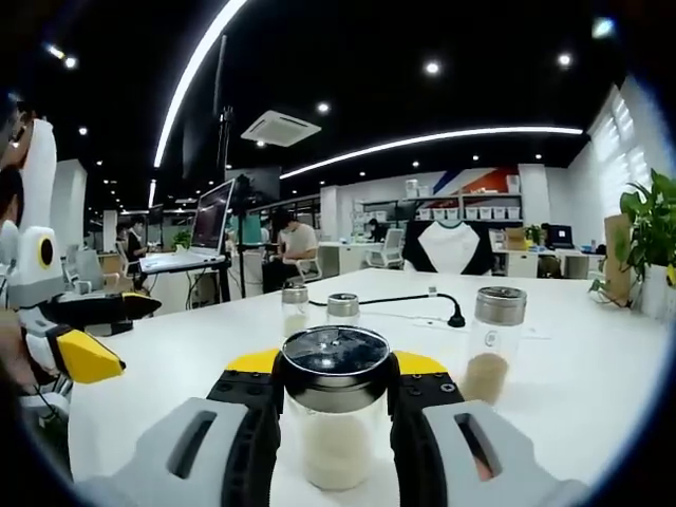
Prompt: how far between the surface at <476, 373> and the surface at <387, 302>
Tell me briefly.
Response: Around 39.5 centimeters, point to point.

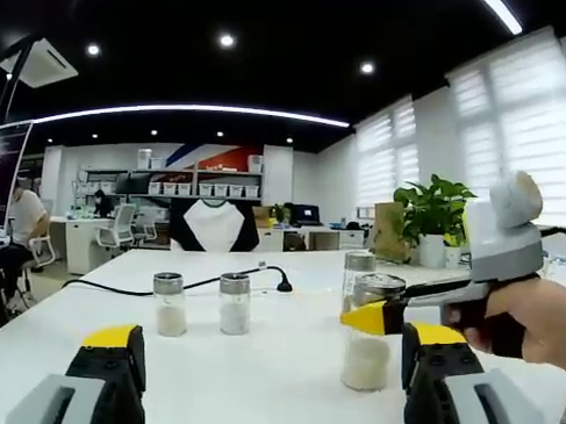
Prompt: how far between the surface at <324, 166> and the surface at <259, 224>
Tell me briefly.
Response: Around 303.6 centimeters, point to point.

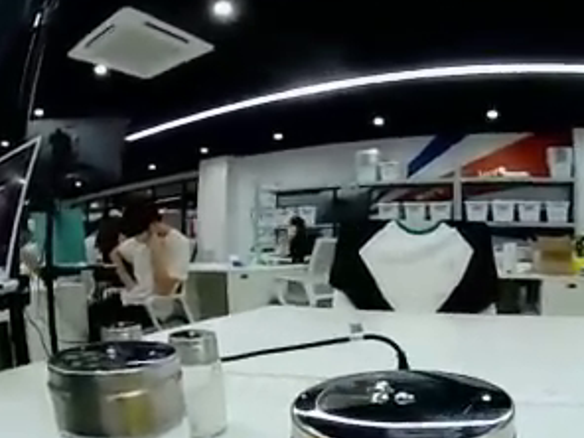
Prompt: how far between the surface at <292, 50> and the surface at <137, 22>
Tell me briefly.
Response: Around 166.6 centimeters, point to point.

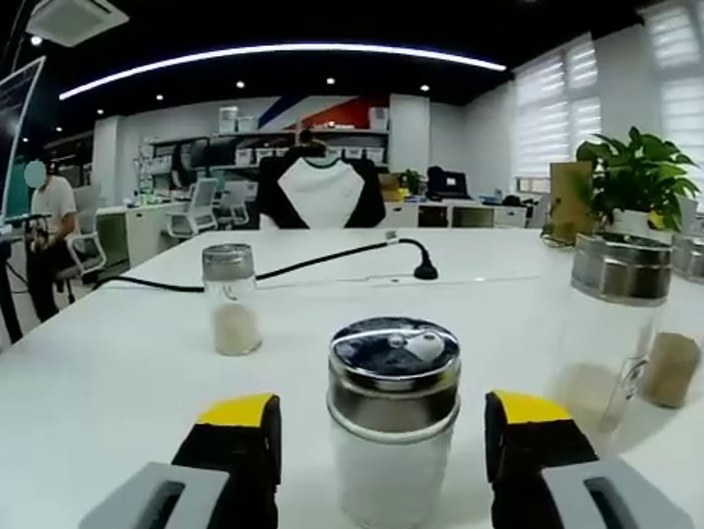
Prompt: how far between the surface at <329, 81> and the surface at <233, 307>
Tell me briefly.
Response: Around 522.9 centimeters, point to point.

